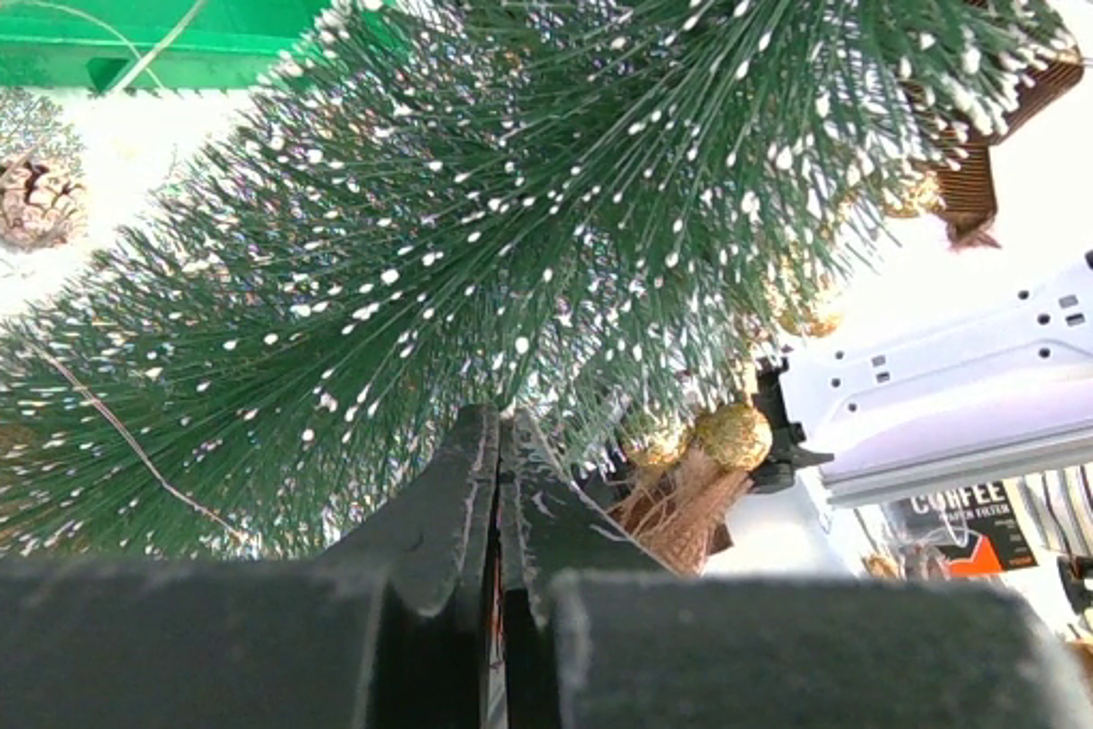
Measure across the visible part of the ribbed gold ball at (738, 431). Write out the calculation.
Physical span ≈ 4.5 cm
Edge pixels: (712, 458), (758, 412)
Apparent span = √((758 - 712)² + (458 - 412)²) = 65 px
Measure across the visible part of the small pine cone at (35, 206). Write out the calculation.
Physical span ≈ 4.1 cm
Edge pixels: (30, 156), (40, 246)
Apparent span = √((40 - 30)² + (246 - 156)²) = 91 px
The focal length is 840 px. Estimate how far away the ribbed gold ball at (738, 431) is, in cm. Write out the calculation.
Distance from the camera = focal length · physical span / apparent span = 840 · 4.5 / 65 = 58.2 cm
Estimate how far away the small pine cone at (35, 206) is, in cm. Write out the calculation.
Distance from the camera = focal length · physical span / apparent span = 840 · 4.1 / 91 = 37.8 cm
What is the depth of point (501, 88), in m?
0.16
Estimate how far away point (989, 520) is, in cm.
103.9
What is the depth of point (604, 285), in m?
0.16
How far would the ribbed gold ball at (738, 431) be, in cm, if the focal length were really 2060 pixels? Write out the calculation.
Distance from the camera = focal length · physical span / apparent span = 2060 · 4.5 / 65 = 142.6 cm
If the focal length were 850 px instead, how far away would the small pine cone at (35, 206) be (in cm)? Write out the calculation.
Distance from the camera = focal length · physical span / apparent span = 850 · 4.1 / 91 = 38.3 cm
